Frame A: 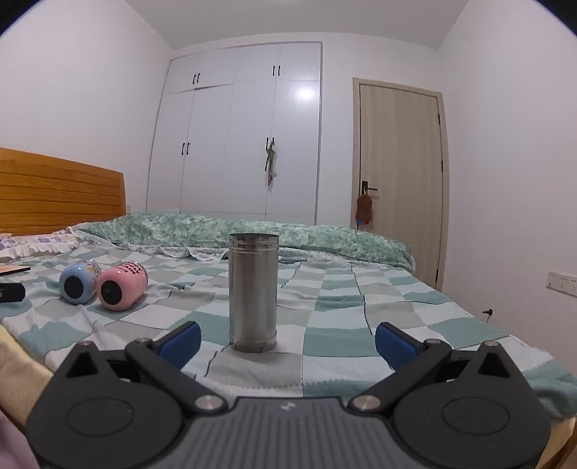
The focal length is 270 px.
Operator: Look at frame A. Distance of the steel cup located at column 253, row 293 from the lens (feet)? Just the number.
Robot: 1.0
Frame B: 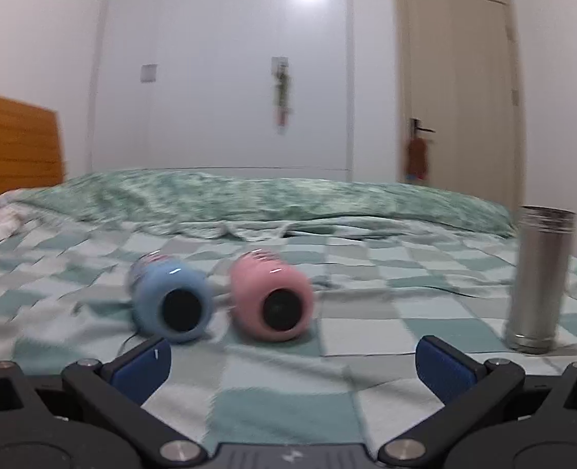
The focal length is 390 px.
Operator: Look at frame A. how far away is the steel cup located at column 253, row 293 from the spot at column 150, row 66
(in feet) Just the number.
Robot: 9.6
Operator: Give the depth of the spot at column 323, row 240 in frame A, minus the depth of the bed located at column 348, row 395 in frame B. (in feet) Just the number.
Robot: 2.8
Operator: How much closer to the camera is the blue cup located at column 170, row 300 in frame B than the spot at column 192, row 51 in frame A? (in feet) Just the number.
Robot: 6.0
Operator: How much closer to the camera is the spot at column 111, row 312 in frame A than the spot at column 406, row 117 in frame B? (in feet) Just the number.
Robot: 6.0
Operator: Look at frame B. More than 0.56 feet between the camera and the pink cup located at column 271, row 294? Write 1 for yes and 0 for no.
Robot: 1
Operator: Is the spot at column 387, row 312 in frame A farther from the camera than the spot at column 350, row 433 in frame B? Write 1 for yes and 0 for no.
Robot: 1
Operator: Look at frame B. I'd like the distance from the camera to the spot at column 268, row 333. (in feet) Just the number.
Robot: 1.2
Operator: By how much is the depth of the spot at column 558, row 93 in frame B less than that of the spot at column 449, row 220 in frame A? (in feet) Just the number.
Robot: 1.1
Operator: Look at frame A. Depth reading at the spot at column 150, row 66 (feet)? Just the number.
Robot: 6.3
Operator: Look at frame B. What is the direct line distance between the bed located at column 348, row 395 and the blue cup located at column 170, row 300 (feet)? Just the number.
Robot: 0.6
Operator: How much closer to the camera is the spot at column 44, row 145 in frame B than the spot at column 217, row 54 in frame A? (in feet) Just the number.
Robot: 1.4
